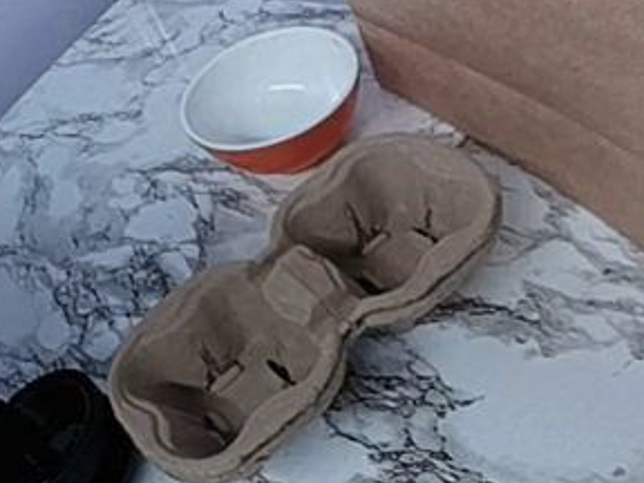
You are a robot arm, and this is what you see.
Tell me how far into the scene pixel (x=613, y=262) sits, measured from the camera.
15.4 inches.
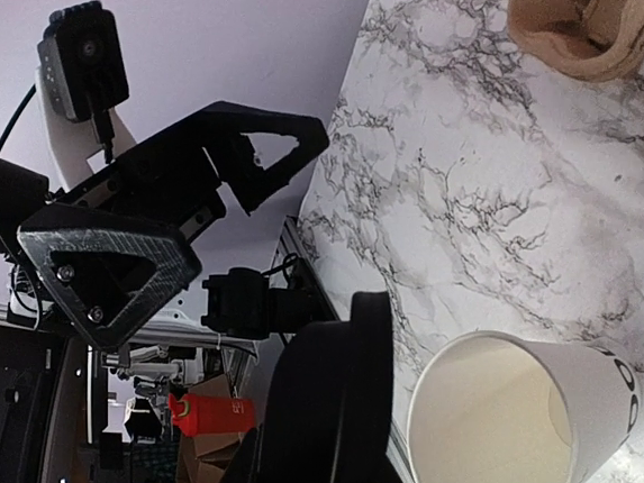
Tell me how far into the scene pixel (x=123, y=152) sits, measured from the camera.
7.5 inches.
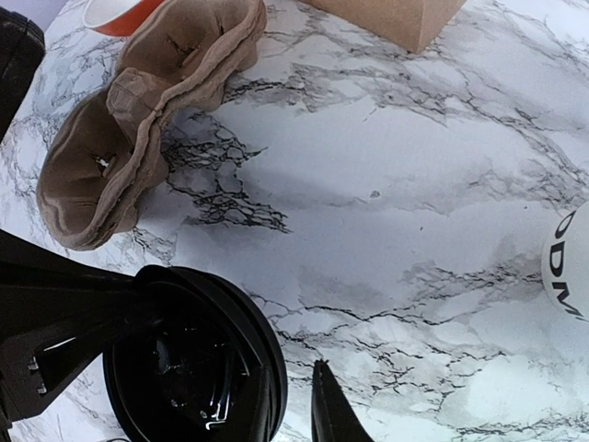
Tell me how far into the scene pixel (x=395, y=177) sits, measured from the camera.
7.1 inches.
